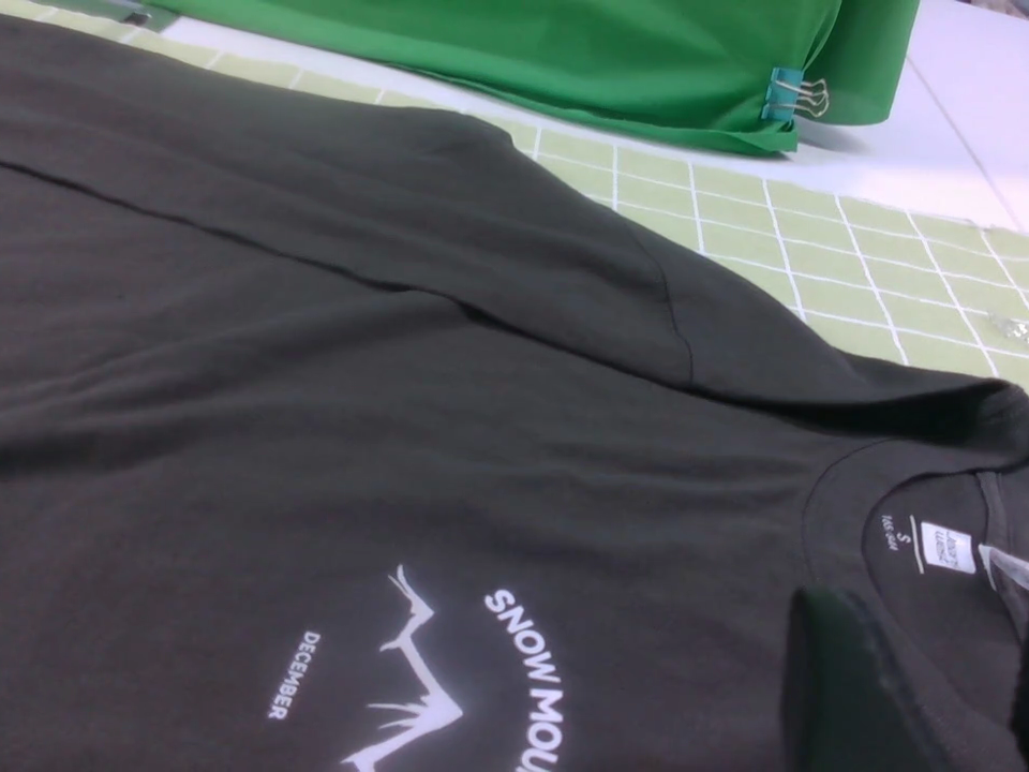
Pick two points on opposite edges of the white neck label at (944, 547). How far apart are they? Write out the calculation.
Real size ≈ 2.0 cm
Opposite edges: (921, 542), (972, 553)
Apparent size = √((972 - 921)² + (553 - 542)²) = 52 px
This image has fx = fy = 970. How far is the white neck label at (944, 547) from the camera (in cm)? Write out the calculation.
Distance from the camera = focal length × real size / apparent size = 970 × 2.0 / 52 = 37.3 cm
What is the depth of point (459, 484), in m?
0.33
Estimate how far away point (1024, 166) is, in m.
0.77
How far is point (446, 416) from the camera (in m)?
0.36
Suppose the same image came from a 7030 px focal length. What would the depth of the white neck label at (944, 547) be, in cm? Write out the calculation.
Distance from the camera = focal length × real size / apparent size = 7030 × 2.0 / 52 = 270.4 cm
